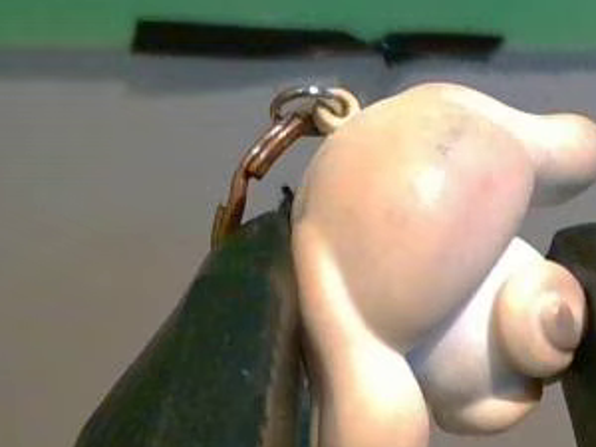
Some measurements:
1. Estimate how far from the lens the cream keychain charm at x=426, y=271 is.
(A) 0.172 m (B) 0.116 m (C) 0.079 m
(C) 0.079 m
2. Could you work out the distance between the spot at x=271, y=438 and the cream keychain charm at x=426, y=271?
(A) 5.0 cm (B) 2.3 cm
(B) 2.3 cm
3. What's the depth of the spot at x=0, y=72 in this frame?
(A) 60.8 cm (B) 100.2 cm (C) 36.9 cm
(C) 36.9 cm
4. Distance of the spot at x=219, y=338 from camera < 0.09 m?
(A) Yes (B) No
(A) Yes
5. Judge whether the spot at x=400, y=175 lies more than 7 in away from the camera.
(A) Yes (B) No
(B) No
